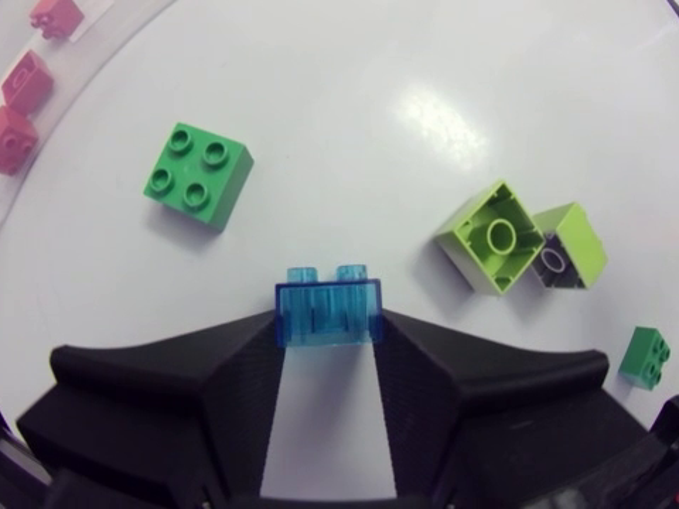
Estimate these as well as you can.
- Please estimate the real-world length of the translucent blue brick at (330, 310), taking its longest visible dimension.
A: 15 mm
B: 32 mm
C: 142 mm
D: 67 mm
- B: 32 mm
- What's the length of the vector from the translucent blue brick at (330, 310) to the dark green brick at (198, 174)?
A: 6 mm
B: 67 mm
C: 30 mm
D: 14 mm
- B: 67 mm
